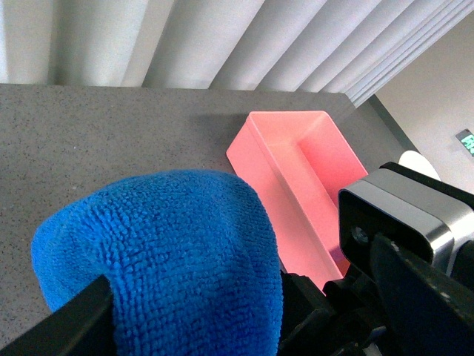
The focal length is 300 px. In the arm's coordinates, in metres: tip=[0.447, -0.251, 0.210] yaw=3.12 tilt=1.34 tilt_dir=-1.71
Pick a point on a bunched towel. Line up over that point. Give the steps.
Bunched towel: at (162, 252)
Spot straight below the gripper: (260, 247)
Gap right in the picture ≈ -0.033 m
Gap up in the picture ≈ -0.013 m
Picture right, in the arm's axes = (cos(yaw), sin(yaw)) = (cos(3.12), sin(3.12)) = (-1.000, 0.022)
Picture up, in the arm's axes = (-sin(yaw), cos(yaw)) = (-0.022, -1.000)
Move = gap right * picture right + gap up * picture up = -0.033 * (-1.000, 0.022) + (-0.013) * (-0.022, -1.000) = (0.033, 0.012) m
Target = tip + move = (0.447, -0.251) + (0.033, 0.012) = (0.480, -0.239) m
Length of the move = sqrt(0.033^2 + 0.012^2) = 0.035 m
Lined up before the move (within 0.02 m)? 0.035 >= 0.02, so no
